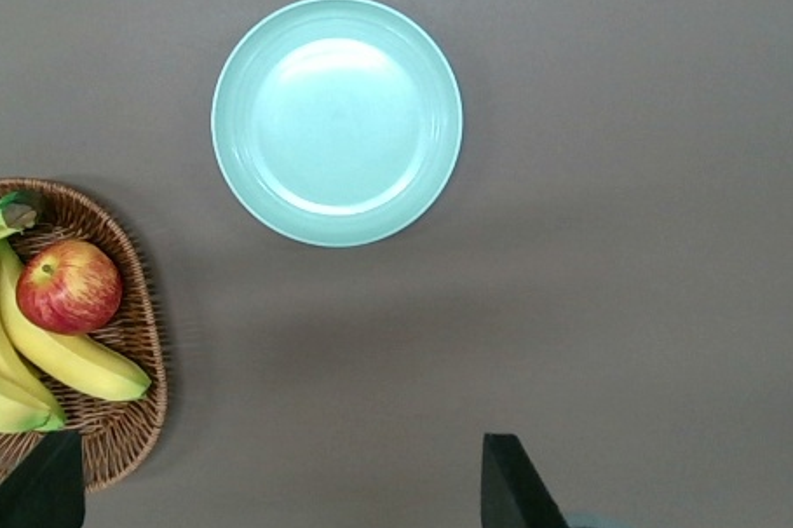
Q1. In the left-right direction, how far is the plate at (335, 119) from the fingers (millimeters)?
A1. right 16 mm

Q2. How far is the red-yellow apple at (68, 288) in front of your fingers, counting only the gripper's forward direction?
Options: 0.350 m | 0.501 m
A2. 0.350 m

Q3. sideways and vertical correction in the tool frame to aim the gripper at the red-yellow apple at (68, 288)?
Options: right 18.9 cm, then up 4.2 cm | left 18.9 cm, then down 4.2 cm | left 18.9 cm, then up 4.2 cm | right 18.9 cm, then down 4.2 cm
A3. left 18.9 cm, then down 4.2 cm

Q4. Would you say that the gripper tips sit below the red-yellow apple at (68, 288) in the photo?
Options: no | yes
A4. yes

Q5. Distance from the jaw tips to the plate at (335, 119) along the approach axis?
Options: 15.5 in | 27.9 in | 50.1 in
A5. 15.5 in

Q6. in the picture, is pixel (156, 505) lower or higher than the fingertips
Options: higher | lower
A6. lower

